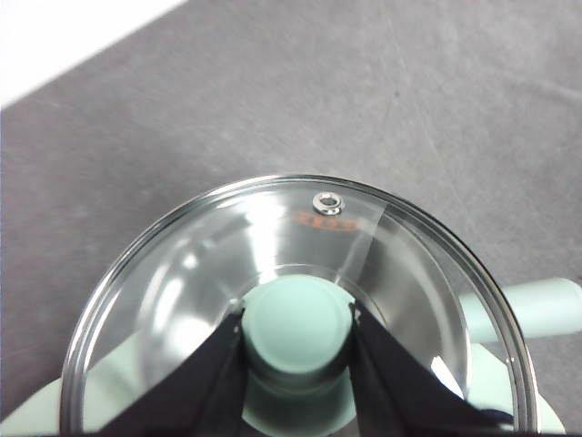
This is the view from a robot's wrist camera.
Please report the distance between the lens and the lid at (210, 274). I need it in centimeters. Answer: 17 centimeters
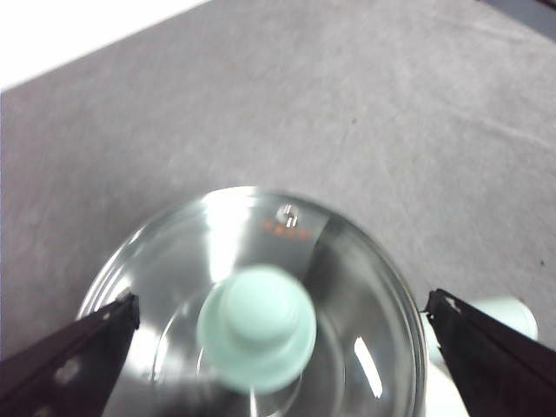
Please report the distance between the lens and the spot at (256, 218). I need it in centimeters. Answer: 23 centimeters
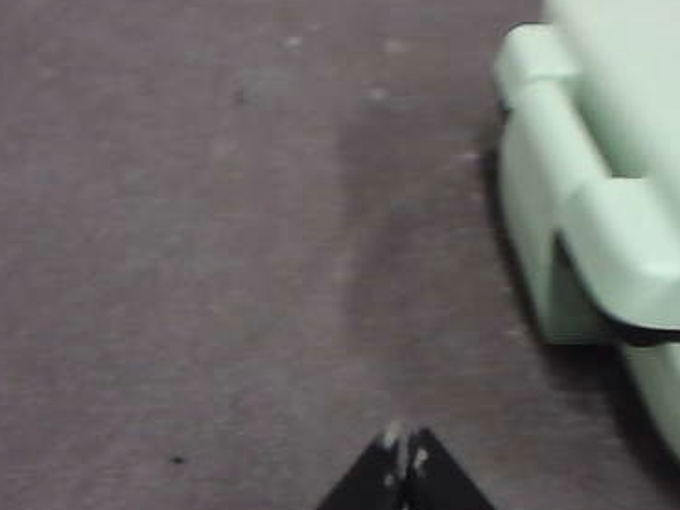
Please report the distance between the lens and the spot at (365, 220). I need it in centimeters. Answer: 37 centimeters
